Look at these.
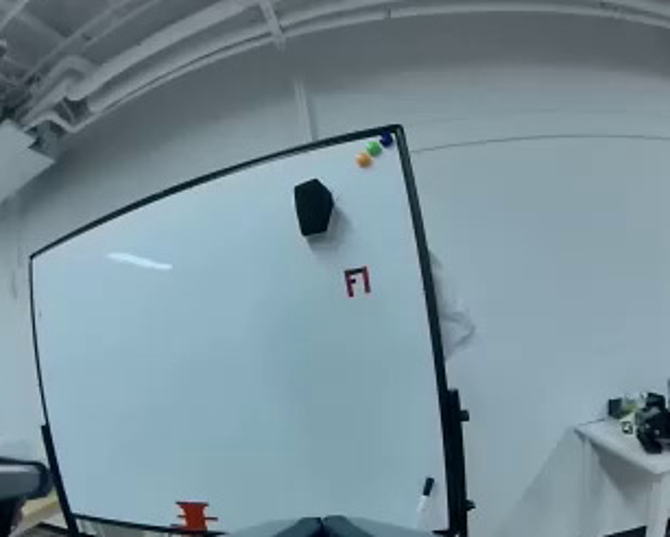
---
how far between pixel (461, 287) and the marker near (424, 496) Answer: 112.5 centimeters.
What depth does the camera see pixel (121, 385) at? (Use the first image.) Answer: 75.3 centimeters.
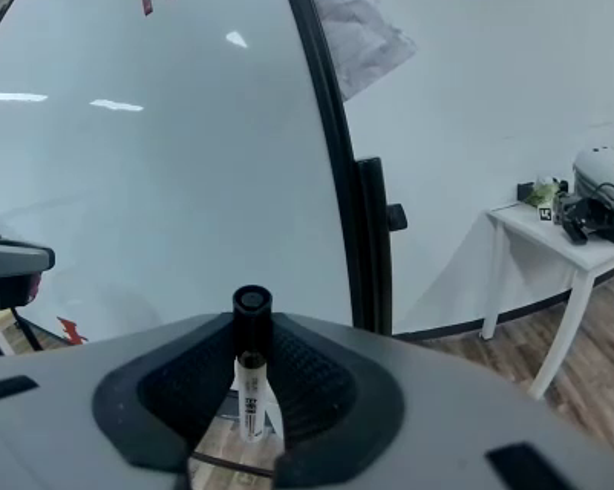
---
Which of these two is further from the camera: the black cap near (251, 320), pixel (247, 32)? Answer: Pixel (247, 32).
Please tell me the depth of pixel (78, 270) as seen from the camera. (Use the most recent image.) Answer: 29.2 centimeters.
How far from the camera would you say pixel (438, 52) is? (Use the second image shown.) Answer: 18.3 centimeters.
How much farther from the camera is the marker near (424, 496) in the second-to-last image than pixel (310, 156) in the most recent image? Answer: 35.9 centimeters.
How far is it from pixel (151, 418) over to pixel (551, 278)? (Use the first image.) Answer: 173.0 centimeters.
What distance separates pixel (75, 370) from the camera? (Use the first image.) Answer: 79.5 centimeters.
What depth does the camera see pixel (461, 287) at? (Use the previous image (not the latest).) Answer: 153.4 centimeters.
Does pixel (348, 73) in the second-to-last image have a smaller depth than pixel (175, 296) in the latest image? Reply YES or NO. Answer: NO.
